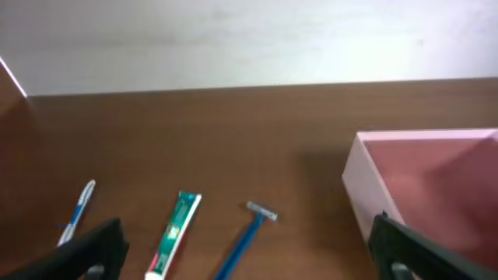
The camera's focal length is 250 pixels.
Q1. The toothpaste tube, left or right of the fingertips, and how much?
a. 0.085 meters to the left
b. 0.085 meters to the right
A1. a

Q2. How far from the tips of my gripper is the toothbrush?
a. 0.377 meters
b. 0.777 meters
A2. a

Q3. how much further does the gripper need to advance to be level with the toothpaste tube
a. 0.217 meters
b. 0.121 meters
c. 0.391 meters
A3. a

